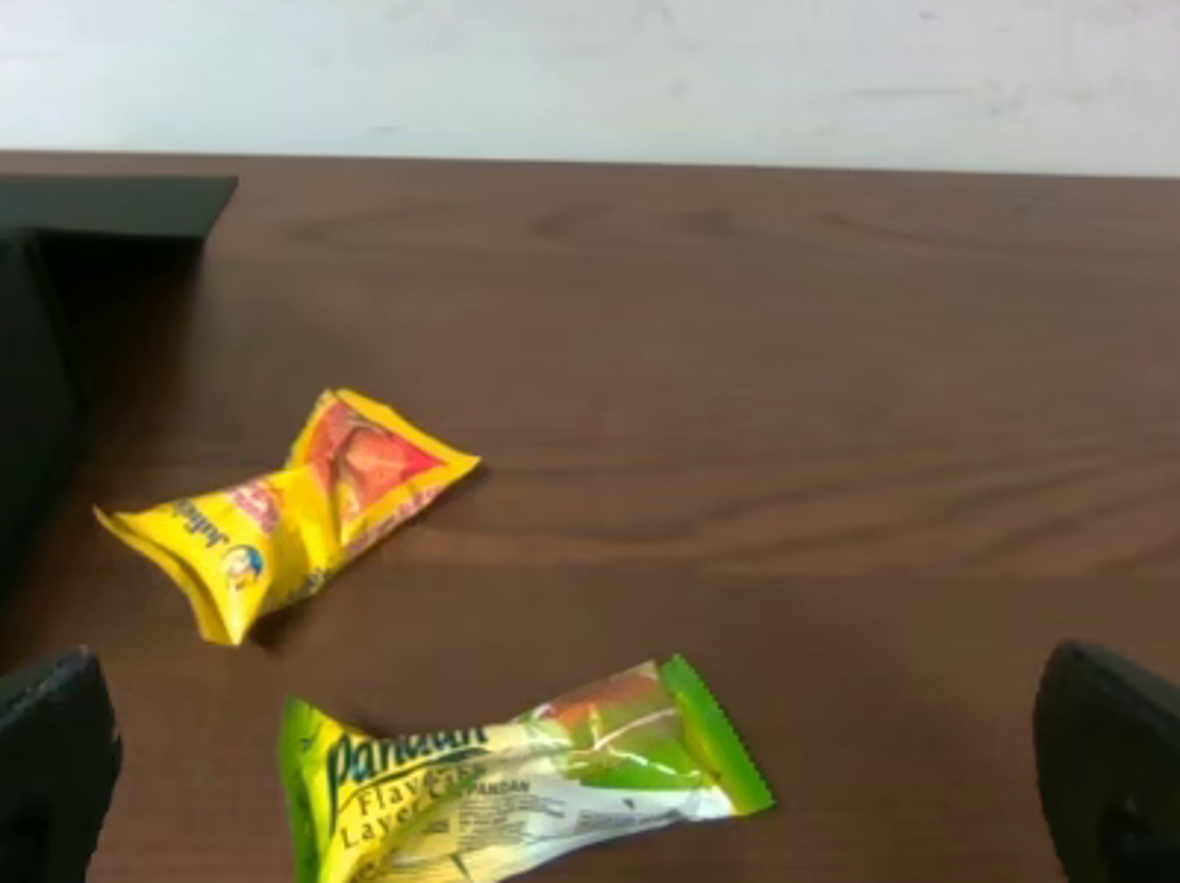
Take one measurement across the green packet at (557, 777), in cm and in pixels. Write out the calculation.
Real span ≈ 11.5 cm
Endpoints: (291, 806), (747, 757)
Span in the image = √((747 − 291)² + (806 − 757)²) = 459 px
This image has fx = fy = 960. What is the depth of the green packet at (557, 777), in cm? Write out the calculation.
Distance from the camera = focal length × real span / span in the image = 960 × 11.5 / 459 = 24.1 cm
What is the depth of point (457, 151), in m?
0.618
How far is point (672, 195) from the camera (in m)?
0.569
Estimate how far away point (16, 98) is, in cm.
60.2
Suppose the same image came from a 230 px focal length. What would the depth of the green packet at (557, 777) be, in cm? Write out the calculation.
Distance from the camera = focal length × real span / span in the image = 230 × 11.5 / 459 = 5.8 cm
